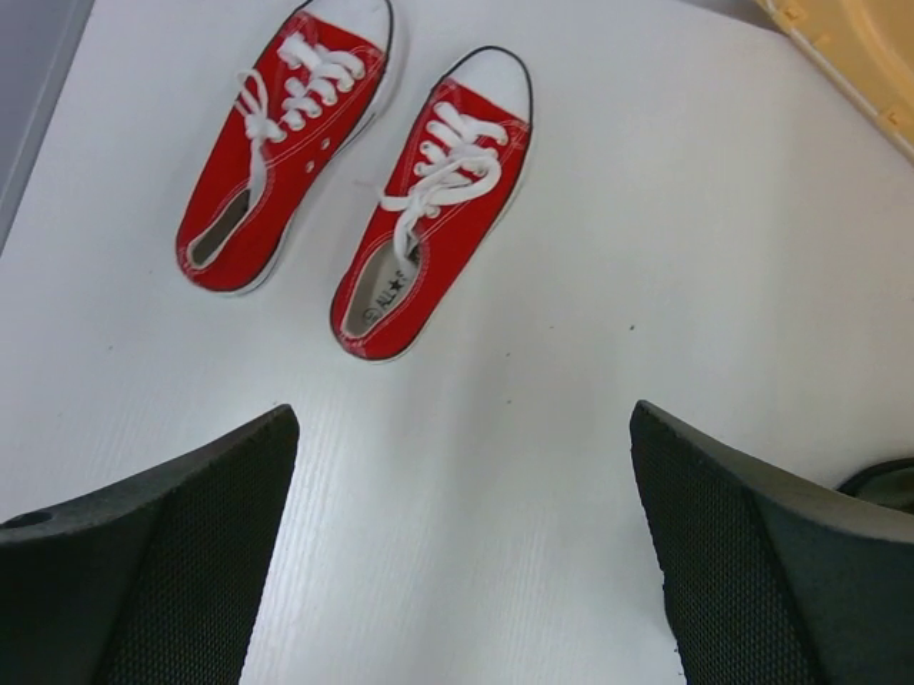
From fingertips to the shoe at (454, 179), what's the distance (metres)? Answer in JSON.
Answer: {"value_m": 0.256}
